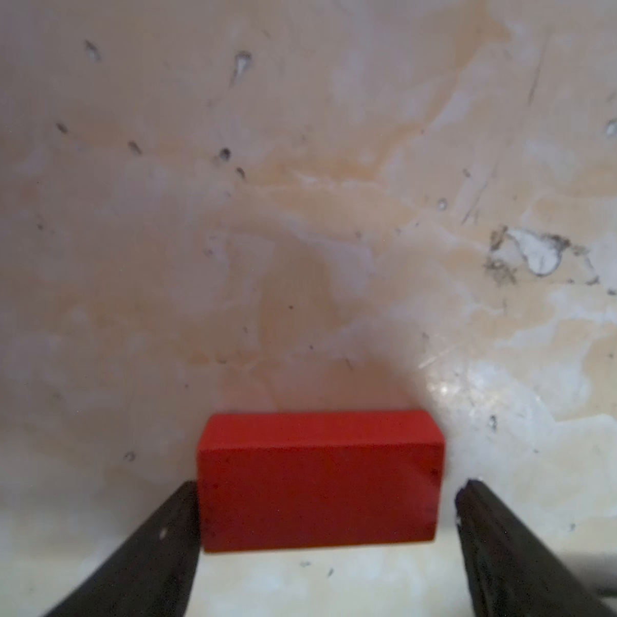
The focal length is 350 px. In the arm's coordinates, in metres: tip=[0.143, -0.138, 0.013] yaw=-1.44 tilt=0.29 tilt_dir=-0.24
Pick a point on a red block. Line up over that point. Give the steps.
Red block: pixel (319, 459)
Going straight down, the gripper lands at: (330, 501)
Error right in the picture ≈ -0.003 m
Error up in the picture ≈ 0.018 m
Picture right, in the arm's axes = (cos(yaw), sin(yaw)) = (cos(-1.44), sin(-1.44)) = (0.130, -0.991)
Picture up, in the arm's axes = (-sin(yaw), cos(yaw)) = (0.991, 0.130)
Move = error right × picture right + error up × picture up = -0.003 × (0.130, -0.991) + 0.018 × (0.991, 0.130) = (0.017, 0.005) m
Target = tip + move = (0.143, -0.138) + (0.017, 0.005) = (0.160, -0.133) m
Length of the move = √(0.017² + 0.005²) = 0.018 m
Lined up before the move (within 0.02 m)? 0.018 < 0.02, so yes
